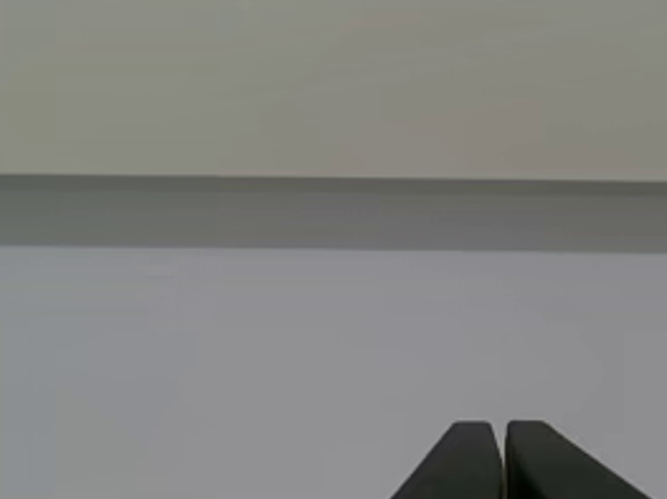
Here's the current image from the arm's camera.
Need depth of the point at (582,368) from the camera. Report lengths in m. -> Around 0.493 metres.
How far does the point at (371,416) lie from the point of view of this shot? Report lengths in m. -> Maybe 0.507 metres.
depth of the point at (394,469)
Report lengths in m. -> Somewhere near 0.517 metres.
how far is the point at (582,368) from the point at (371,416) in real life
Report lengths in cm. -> roughly 10.9 centimetres
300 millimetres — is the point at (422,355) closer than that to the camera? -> no
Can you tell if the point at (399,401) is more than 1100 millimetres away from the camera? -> no
